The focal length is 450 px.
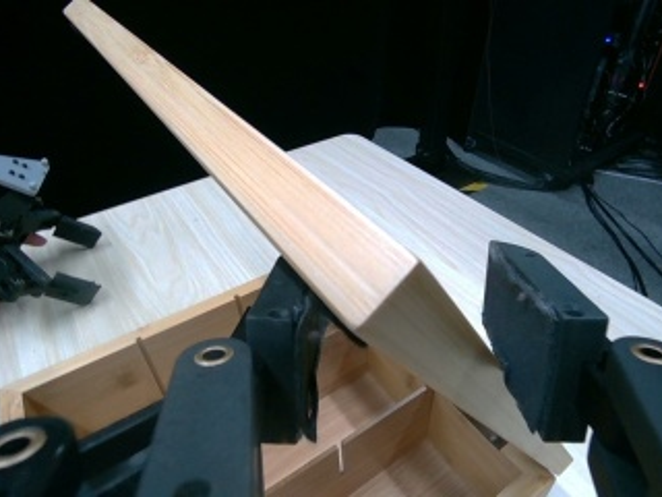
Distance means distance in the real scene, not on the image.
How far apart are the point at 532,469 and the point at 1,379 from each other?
0.406 metres

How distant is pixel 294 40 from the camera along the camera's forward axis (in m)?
1.264

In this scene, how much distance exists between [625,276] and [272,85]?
118.3cm

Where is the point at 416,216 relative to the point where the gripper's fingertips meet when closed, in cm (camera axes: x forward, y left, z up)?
(42.3, -8.6, 4.7)

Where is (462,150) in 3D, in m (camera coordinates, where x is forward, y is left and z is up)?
(1.905, -0.571, 0.426)

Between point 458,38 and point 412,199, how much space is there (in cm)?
112.7

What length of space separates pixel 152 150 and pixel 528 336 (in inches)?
43.80

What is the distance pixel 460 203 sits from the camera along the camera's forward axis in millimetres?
551

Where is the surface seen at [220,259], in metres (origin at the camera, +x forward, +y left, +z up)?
(0.490, 0.117, -0.012)

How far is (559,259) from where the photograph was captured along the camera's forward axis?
1.504 ft

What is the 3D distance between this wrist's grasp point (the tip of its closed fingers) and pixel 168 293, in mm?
388

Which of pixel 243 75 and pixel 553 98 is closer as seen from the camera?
pixel 243 75

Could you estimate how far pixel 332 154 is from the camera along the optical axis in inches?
26.53

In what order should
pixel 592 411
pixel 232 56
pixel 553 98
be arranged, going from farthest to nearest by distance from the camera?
pixel 553 98
pixel 232 56
pixel 592 411

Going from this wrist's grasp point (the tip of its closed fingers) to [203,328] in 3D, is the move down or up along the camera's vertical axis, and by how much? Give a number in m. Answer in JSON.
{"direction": "down", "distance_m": 0.048}

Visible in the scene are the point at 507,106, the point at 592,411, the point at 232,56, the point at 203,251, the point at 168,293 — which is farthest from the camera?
the point at 507,106

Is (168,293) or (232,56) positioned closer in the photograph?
(168,293)

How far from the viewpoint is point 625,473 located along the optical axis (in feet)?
0.199

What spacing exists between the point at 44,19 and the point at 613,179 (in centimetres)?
185.9

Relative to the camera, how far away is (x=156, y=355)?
0.320 m

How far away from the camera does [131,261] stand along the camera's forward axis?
49.7 centimetres

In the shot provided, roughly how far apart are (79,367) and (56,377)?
13 mm

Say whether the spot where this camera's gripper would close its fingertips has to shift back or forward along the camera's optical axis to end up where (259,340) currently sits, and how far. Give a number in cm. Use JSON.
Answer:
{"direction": "back", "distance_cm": 3.8}

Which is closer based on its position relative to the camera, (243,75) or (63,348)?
(63,348)

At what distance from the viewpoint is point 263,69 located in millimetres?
1246

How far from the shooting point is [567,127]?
5.048ft

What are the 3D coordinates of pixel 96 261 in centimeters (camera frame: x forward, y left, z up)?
(50.0, 25.0, -1.4)
